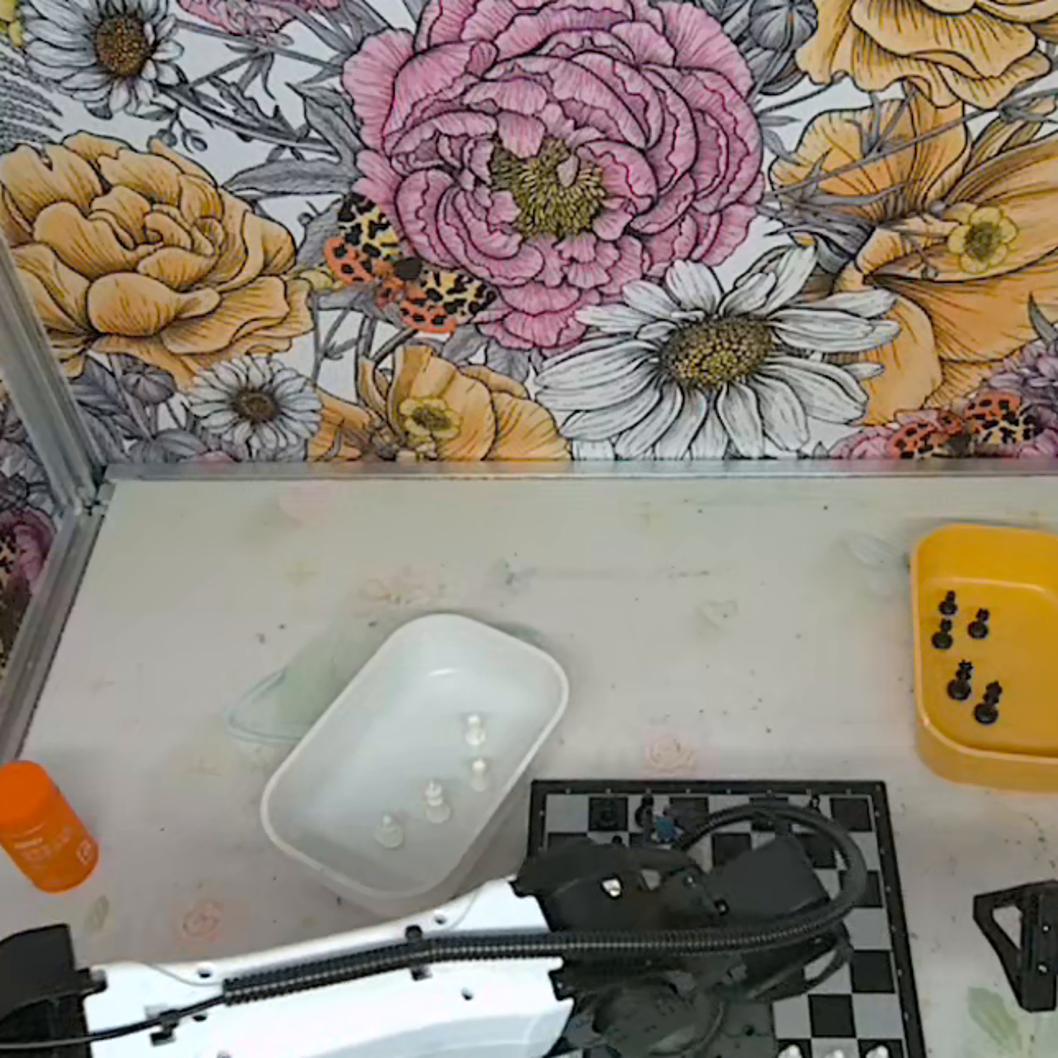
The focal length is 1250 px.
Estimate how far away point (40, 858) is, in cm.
91.5
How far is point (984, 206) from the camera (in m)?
1.070
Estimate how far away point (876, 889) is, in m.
0.939
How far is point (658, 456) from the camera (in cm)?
128.8
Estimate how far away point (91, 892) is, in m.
0.955
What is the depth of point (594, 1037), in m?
0.535
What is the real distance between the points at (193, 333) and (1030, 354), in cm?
79.3
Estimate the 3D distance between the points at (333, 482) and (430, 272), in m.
0.260
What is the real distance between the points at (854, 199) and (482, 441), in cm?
43.9
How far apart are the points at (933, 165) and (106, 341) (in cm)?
76.7
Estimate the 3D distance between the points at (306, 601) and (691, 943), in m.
0.684
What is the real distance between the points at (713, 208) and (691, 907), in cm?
67.5
